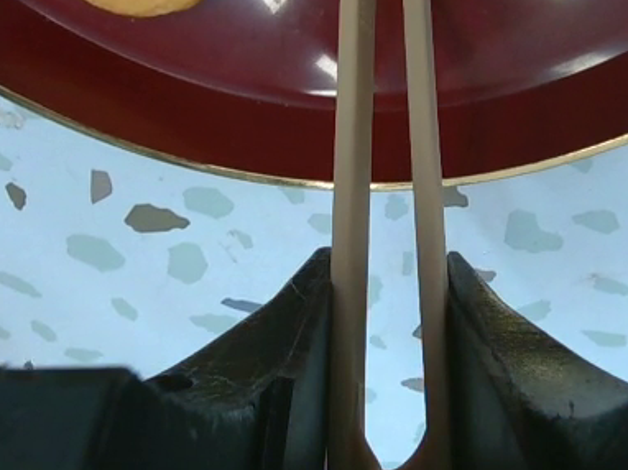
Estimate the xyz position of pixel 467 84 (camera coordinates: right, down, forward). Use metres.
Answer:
(0.041, -0.040, 0.168)

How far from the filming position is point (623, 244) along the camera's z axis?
0.203 meters

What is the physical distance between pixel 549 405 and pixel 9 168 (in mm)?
192

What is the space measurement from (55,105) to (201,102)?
3.5 cm

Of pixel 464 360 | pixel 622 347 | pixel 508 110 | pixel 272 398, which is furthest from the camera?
pixel 622 347

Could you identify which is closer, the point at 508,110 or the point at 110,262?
the point at 508,110

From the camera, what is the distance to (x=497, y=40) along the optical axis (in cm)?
16.0

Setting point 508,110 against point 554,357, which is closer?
point 554,357

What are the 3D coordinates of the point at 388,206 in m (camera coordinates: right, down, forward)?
(0.024, -0.009, 0.204)

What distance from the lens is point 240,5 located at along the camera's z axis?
6.39 inches

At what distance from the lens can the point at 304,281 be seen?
0.123m

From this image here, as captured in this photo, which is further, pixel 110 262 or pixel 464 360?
pixel 110 262

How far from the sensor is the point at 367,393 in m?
0.265

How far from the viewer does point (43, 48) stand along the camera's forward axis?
169 mm

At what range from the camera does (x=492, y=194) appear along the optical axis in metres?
0.197

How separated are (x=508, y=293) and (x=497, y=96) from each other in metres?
0.081

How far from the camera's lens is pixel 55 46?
0.170m

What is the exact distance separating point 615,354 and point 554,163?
116 mm

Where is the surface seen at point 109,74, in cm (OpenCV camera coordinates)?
(-5.3, -4.2, 17.3)

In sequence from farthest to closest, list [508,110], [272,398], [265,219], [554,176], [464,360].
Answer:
[265,219]
[554,176]
[508,110]
[464,360]
[272,398]

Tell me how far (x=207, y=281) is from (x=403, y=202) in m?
0.076

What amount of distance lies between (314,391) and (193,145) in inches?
3.75

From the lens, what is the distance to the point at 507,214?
201mm
